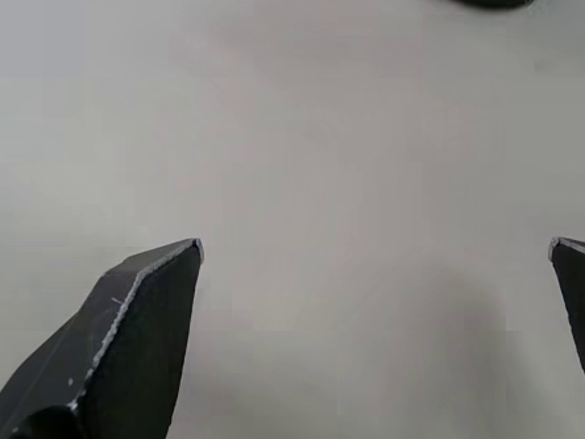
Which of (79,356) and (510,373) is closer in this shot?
(79,356)

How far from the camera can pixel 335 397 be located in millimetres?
110

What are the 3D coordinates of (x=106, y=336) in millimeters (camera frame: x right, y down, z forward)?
(-23, 14, 66)

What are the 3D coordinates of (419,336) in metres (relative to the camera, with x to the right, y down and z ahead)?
(0.029, 0.027, 0.119)

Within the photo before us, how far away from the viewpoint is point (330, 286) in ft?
0.416

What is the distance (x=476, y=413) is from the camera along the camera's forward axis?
0.343 feet

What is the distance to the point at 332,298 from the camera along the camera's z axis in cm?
12.5

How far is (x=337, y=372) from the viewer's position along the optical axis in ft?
0.375

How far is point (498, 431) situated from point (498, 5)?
164mm

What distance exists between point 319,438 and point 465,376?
0.113 feet

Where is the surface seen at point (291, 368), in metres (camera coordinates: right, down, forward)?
(0.000, 0.032, 0.113)

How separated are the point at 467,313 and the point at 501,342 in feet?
0.034

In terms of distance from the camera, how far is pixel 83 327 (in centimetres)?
6.8

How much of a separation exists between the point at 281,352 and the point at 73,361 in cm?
5.8

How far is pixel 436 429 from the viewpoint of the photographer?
10.5 centimetres

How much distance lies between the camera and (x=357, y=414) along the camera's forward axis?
10.9 cm

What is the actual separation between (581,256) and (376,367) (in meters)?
0.050

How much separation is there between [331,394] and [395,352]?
0.71 inches

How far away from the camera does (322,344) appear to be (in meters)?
0.118
